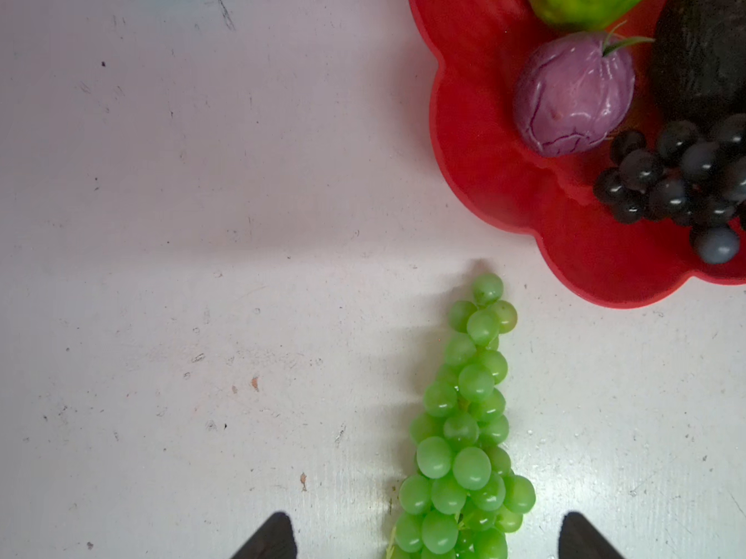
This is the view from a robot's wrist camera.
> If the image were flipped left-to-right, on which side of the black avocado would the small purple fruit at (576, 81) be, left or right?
right
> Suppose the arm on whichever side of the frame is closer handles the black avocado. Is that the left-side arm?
no
